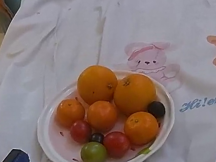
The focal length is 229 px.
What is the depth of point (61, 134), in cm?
32.9
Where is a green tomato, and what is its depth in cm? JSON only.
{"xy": [93, 154], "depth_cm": 27.0}
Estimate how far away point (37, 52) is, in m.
0.49
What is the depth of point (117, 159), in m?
0.28
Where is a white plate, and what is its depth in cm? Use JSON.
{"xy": [50, 136], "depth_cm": 31.4}
